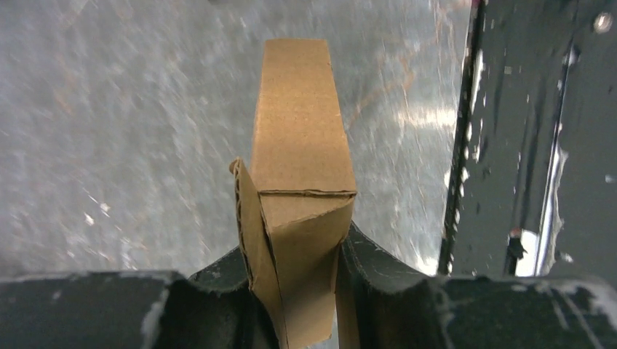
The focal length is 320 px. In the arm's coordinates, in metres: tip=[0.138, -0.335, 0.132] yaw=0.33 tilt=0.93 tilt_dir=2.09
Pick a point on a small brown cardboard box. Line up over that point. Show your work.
Small brown cardboard box: pixel (296, 190)
Spot straight below the gripper: (347, 199)
Error right in the image ~ 0.014 m, ignoring height (the point only appears left of the landing spot because of the viewpoint)
Error up in the image ~ 0.013 m
Image right, in the arm's axes = (cos(yaw), sin(yaw)) = (cos(0.33), sin(0.33)) = (0.946, 0.324)
Image up, in the arm's axes = (-sin(yaw), cos(yaw)) = (-0.324, 0.946)
Move = error right * image right + error up * image up = 0.014 * (0.946, 0.324) + 0.013 * (-0.324, 0.946) = (0.009, 0.017) m
New position = tip + move = (0.138, -0.335) + (0.009, 0.017) = (0.147, -0.318) m
Distance to move = sqrt(0.009**2 + 0.017**2) = 0.019 m
Lined up before the move (within 0.02 m)? 0.019 < 0.02, so yes
